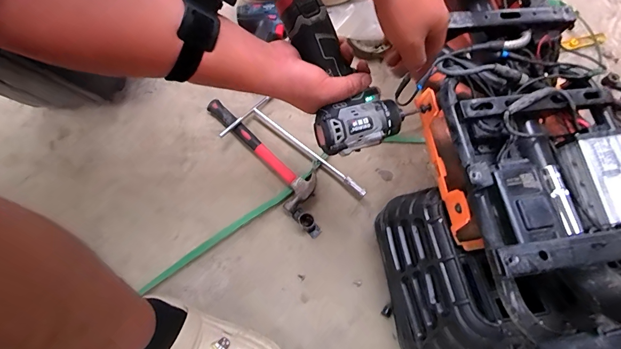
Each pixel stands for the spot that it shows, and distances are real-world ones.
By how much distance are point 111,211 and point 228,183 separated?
0.729ft

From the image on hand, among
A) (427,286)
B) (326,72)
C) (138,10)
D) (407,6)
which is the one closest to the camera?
(138,10)

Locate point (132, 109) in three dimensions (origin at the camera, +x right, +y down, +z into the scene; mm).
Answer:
(-388, -142, 738)

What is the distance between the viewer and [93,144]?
2.345 feet

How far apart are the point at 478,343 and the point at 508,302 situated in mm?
81

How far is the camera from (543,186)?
15.16 inches

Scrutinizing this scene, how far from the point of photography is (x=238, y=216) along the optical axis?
2.181 ft

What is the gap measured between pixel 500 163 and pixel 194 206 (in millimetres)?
536

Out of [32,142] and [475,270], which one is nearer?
[475,270]

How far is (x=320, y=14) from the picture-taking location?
399mm

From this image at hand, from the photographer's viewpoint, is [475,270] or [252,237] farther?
[252,237]

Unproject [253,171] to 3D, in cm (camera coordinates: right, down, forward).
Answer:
(-11.7, -0.7, 69.1)

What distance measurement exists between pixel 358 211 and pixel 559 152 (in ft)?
1.131

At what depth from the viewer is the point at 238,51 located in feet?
1.188

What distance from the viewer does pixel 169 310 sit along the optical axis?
0.535 meters

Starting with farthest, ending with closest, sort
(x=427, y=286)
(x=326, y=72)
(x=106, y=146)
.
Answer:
1. (x=106, y=146)
2. (x=427, y=286)
3. (x=326, y=72)

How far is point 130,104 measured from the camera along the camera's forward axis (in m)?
0.744

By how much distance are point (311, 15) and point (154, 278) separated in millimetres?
494

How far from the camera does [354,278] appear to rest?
2.042 feet

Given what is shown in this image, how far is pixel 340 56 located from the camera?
41.3 centimetres

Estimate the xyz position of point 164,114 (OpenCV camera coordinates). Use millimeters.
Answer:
(-315, -129, 731)

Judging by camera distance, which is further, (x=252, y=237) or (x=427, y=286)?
(x=252, y=237)

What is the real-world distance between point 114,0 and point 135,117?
19.41 inches
